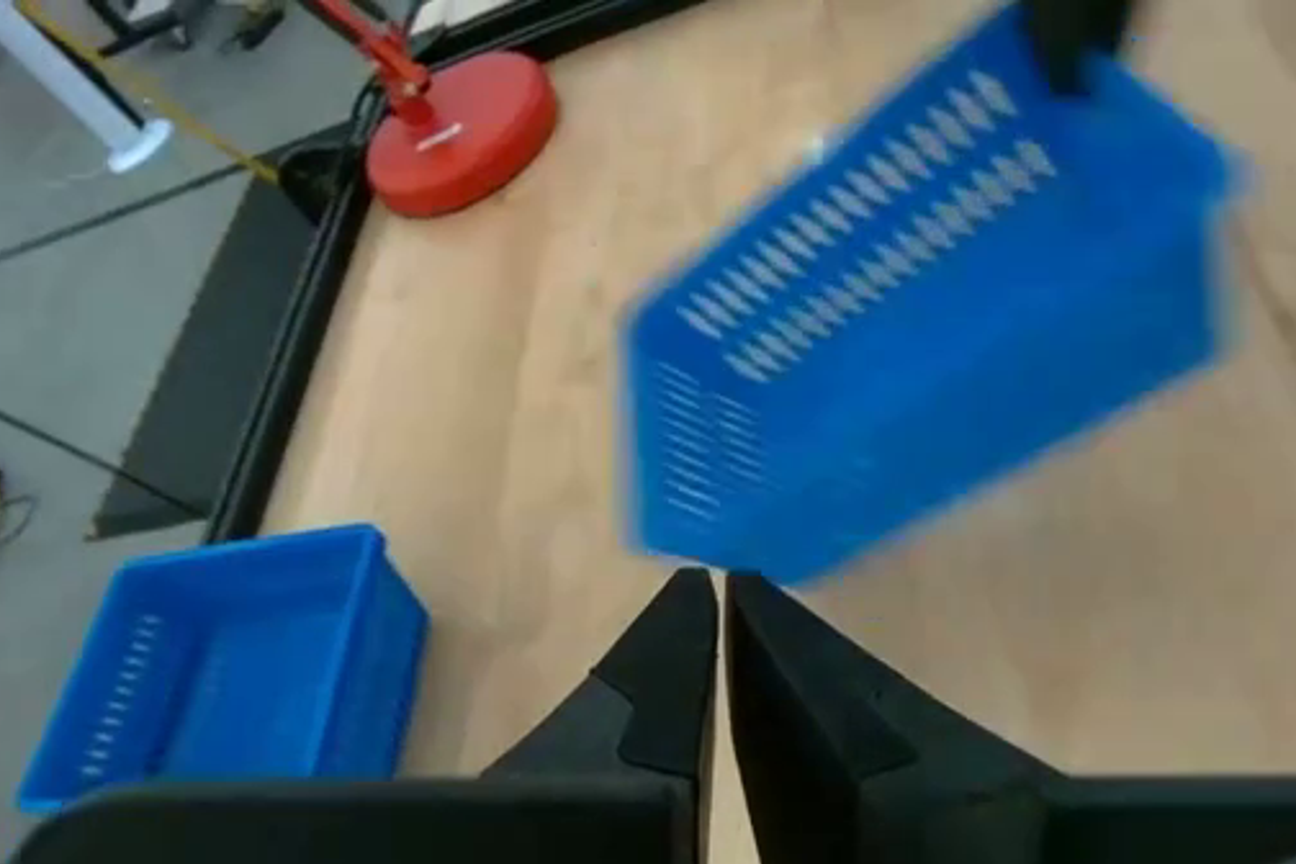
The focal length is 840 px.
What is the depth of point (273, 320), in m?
2.15
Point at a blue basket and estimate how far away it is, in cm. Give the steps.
Position in the image: (240, 682)
Opposite edges: (69, 681), (419, 647)
Apparent size = √((419 - 69)² + (681 - 647)²) = 352 px
Actual size ≈ 15.4 cm
Distance from the camera = focal length · actual size / apparent size = 840 · 15.4 / 352 = 36.8 cm
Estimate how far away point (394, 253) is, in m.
0.56
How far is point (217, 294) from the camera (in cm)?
233.9
